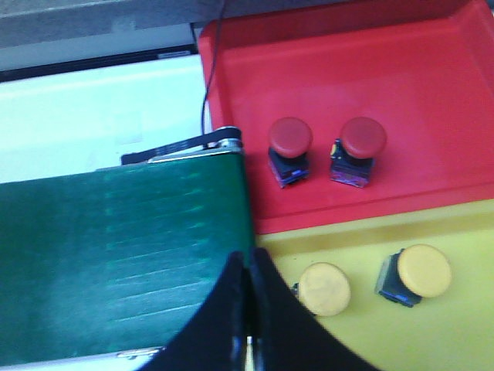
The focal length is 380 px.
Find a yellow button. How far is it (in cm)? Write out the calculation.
Pixel: (424, 268)
Endpoints: (425, 244), (425, 297)
Size in the image = 297 - 244 = 53 px
Actual size ≈ 3.8 cm
Distance = focal length * actual size / size in the image = 380 * 3.8 / 53 = 27.2 cm
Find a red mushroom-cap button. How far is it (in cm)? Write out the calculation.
Pixel: (290, 135)
Endpoints: (268, 137), (312, 137)
Size in the image = 312 - 268 = 44 px
Actual size ≈ 3.7 cm
Distance = focal length * actual size / size in the image = 380 * 3.7 / 44 = 32.0 cm
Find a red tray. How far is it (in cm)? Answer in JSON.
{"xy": [409, 65], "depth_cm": 44.0}
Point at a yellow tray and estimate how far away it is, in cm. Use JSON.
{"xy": [444, 334], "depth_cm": 32.9}
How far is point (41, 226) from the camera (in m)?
0.315
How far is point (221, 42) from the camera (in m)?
0.447
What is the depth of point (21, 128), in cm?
43.5
